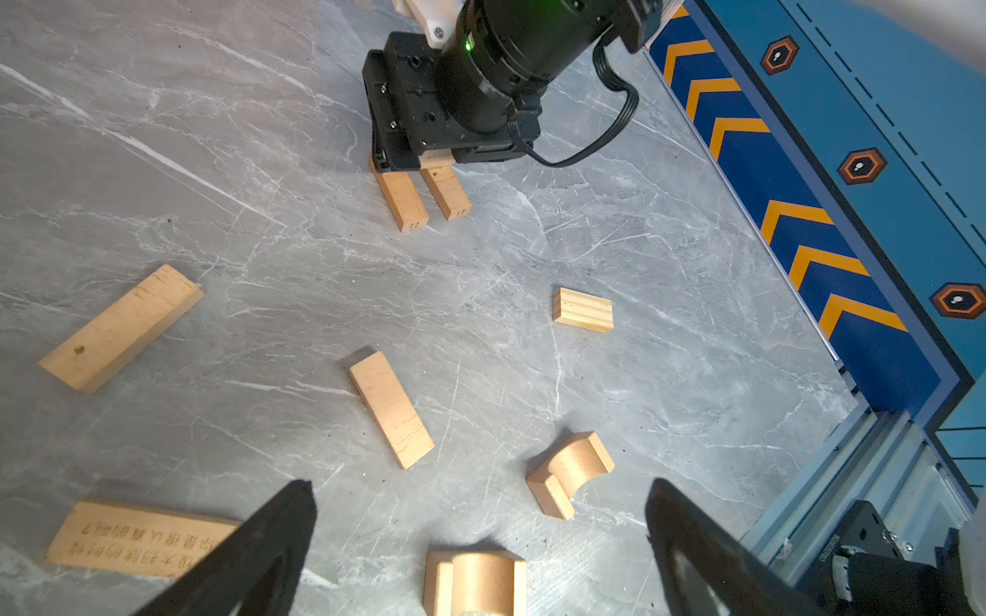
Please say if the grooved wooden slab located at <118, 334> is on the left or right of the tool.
left
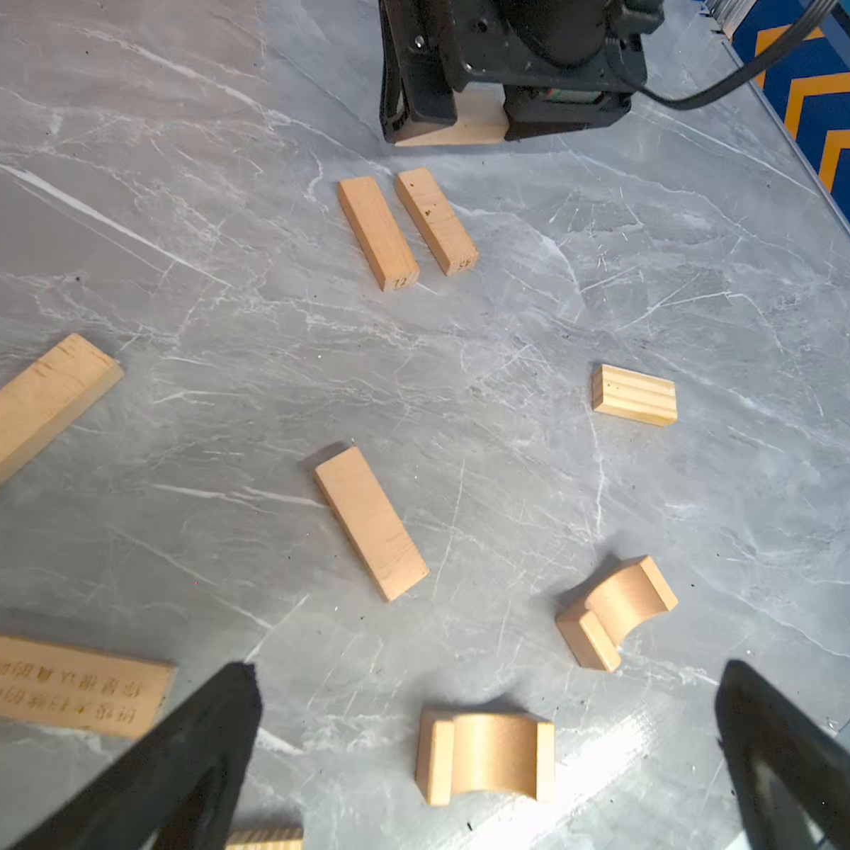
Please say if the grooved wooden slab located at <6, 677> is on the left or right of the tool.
left
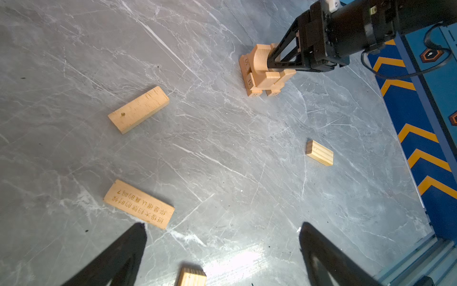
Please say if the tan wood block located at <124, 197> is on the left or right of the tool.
left
